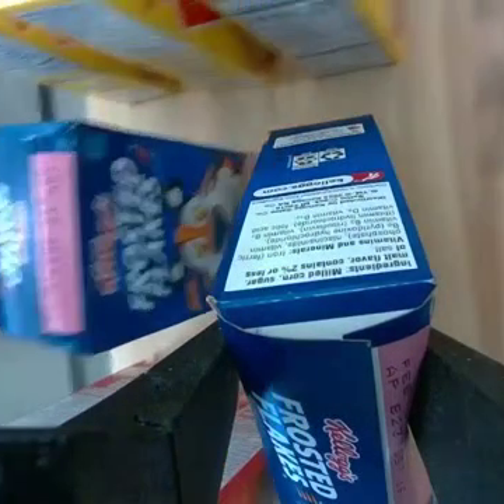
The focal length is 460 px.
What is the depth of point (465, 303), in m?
0.244
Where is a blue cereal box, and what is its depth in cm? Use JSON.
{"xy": [324, 289], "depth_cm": 7.8}
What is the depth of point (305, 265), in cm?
8.6
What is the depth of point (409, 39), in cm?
24.2
